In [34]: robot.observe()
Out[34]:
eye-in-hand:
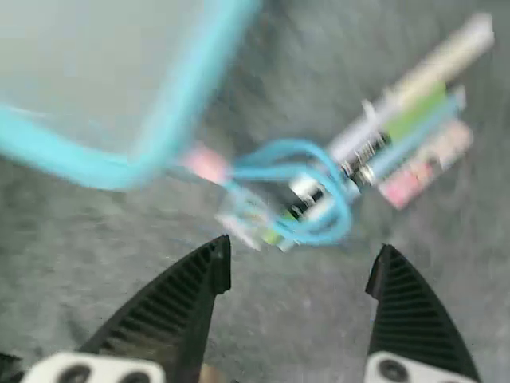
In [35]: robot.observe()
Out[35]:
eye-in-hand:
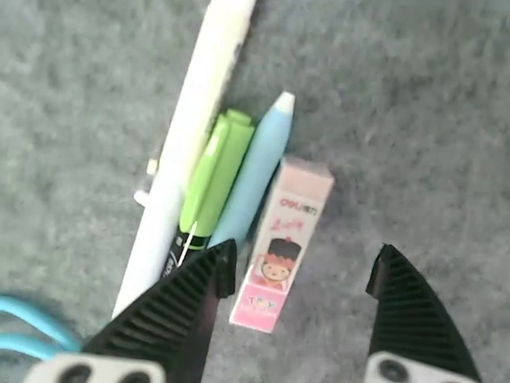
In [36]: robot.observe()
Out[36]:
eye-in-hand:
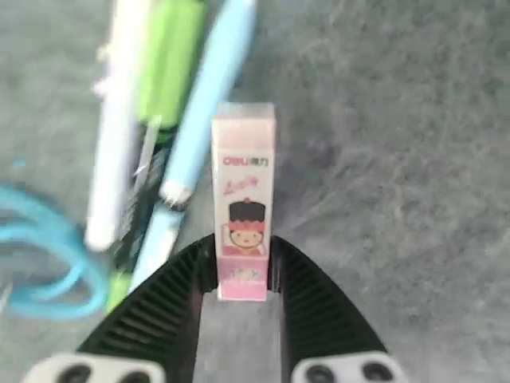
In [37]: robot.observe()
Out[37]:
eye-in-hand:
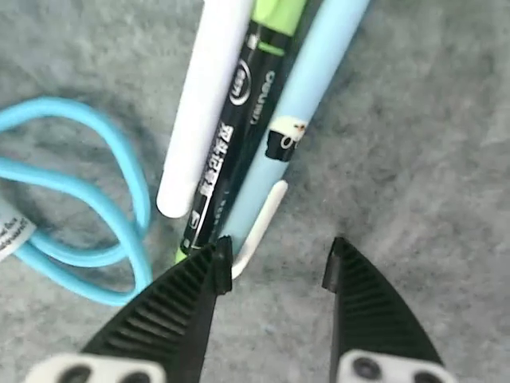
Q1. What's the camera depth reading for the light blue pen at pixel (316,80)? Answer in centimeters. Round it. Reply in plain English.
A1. It's roughly 10 centimeters from the lens.

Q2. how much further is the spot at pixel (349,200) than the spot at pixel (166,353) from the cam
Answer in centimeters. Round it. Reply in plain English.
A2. by 5 centimeters

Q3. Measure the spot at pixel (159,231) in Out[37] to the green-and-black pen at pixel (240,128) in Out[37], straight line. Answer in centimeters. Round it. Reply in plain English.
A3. My estimate is 5 centimeters.

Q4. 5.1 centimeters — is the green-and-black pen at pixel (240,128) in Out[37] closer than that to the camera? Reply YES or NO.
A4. NO.

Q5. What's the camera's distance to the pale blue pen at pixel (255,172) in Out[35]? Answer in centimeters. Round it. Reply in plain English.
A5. I'd estimate 12 centimeters.

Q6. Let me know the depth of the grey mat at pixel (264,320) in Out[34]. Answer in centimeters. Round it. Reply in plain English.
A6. The camera is 26 centimeters from the grey mat at pixel (264,320) in Out[34].

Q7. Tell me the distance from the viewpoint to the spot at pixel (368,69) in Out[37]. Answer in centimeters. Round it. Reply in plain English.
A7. Depth: 11 centimeters.

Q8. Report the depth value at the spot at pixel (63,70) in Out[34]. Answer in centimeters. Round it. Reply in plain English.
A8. 22 centimeters or so.

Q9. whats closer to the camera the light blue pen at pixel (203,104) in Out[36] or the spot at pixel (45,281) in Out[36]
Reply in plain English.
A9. The closer one is the light blue pen at pixel (203,104) in Out[36].

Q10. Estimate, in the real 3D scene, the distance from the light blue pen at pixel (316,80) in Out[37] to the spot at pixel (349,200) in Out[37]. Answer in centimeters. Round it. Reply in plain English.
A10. Estimated: 5 centimeters.

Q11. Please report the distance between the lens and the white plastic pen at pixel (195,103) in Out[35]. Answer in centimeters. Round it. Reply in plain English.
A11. It's 12 centimeters away.

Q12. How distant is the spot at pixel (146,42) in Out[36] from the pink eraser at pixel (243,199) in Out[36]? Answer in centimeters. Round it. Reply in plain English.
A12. Roughly 6 centimeters.

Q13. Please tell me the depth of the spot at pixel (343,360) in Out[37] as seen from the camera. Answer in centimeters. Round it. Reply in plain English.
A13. Roughly 8 centimeters from the viewpoint.

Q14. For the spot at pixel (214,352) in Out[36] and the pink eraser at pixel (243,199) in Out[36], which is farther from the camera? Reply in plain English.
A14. That would be the spot at pixel (214,352) in Out[36].

